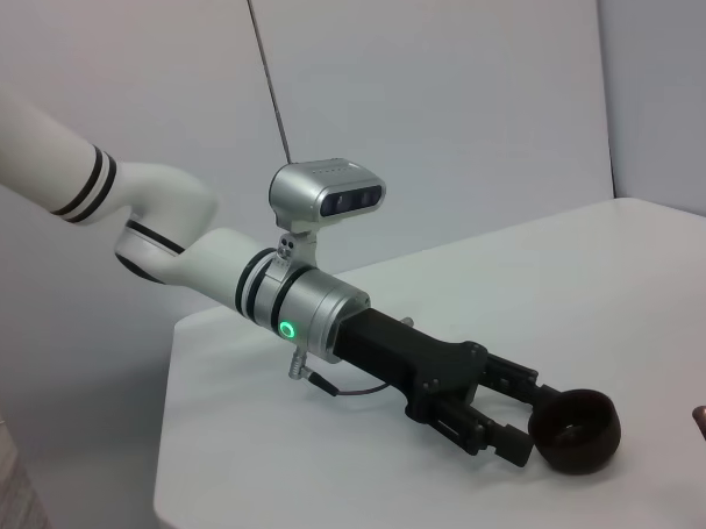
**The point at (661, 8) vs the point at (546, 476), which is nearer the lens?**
The point at (546, 476) is nearer the lens.

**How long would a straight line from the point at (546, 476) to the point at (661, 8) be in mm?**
Around 570mm.

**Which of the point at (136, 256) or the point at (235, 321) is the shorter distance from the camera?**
I'd say the point at (136, 256).

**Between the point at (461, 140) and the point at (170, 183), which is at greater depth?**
The point at (461, 140) is deeper.

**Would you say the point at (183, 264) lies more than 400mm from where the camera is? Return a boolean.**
True

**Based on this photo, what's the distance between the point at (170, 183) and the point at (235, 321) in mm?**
Best guess: 268mm.

